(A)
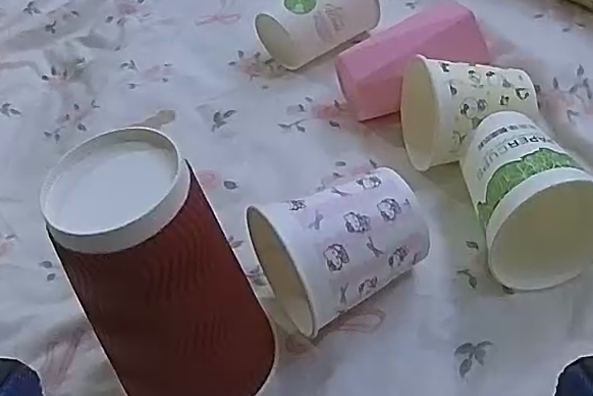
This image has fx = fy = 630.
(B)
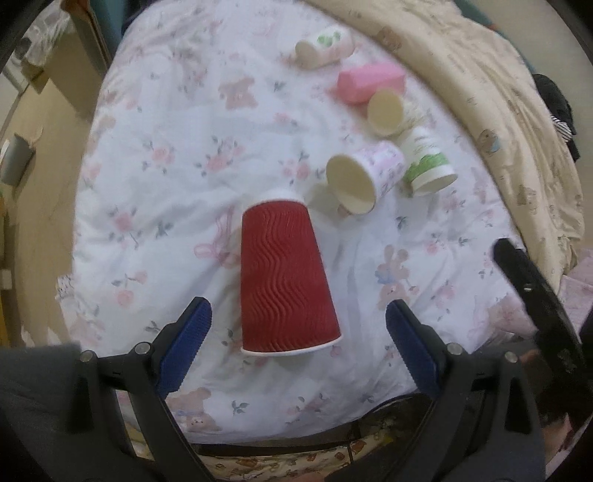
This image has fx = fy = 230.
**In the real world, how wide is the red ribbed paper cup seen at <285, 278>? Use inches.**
My estimate is 2.7 inches.

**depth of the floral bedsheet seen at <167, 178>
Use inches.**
8.4 inches from the camera.

